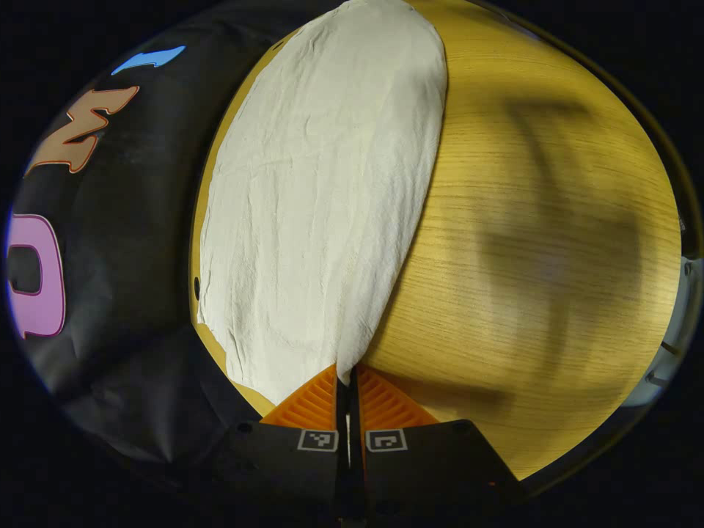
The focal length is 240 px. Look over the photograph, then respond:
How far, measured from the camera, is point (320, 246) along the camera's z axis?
156 millimetres

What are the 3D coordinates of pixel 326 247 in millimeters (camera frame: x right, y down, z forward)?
(-17, -12, 153)

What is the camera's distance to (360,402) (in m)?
0.092

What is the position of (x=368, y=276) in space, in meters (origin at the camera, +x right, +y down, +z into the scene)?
(0.009, 0.008, 0.123)

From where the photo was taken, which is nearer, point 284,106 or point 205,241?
point 284,106

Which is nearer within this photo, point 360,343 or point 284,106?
point 360,343

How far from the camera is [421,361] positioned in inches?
4.42

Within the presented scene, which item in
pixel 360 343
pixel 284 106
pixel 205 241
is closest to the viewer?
pixel 360 343

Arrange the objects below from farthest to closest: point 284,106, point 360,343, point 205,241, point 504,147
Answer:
point 205,241 > point 284,106 > point 360,343 > point 504,147

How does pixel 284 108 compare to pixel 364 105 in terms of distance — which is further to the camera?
pixel 284 108

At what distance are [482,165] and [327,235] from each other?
0.105m

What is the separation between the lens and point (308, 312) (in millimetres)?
165

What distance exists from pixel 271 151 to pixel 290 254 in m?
0.130

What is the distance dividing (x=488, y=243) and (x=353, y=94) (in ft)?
0.516

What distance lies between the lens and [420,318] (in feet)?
0.372

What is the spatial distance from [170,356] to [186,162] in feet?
1.825

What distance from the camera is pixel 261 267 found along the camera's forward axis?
20.4 cm

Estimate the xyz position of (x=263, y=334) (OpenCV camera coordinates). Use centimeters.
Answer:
(-8.4, 7.5, 20.2)

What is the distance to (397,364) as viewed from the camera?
122 mm

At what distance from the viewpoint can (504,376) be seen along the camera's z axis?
0.082 m

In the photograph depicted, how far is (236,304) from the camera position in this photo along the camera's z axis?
22.7 centimetres

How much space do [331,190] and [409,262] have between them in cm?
7.7
